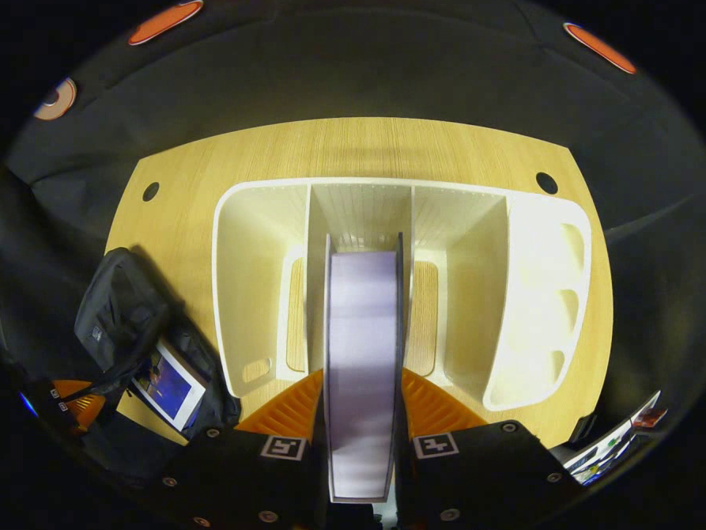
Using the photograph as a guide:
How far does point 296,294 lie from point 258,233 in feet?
0.411

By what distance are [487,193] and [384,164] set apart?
243mm

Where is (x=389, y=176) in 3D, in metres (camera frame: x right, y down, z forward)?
(0.056, -0.154, 0.368)

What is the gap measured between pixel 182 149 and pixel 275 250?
0.467m

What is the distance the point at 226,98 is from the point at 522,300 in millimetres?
539

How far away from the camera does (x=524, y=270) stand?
0.177m

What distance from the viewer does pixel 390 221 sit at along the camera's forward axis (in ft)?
0.804

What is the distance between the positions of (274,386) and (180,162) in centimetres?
57.4

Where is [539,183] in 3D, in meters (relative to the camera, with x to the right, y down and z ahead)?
(0.338, -0.172, 0.348)

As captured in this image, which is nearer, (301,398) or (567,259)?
(301,398)

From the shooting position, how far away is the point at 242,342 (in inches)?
9.32

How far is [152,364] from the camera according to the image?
294mm

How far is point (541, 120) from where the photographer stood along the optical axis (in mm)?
293

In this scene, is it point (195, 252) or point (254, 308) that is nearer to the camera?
point (254, 308)

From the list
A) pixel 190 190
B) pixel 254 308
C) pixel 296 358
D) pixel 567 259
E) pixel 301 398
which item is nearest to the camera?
pixel 301 398

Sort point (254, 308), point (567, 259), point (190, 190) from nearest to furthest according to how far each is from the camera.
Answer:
point (567, 259) → point (254, 308) → point (190, 190)

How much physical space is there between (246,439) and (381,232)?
0.827 ft

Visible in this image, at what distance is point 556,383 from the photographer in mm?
166

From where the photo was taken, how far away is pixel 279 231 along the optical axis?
28.8 cm

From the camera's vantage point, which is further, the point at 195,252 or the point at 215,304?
the point at 195,252

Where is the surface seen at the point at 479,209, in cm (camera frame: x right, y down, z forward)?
(11.1, -5.6, 19.9)

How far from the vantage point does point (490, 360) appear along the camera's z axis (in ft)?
0.584

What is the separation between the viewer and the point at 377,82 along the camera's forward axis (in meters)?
0.294
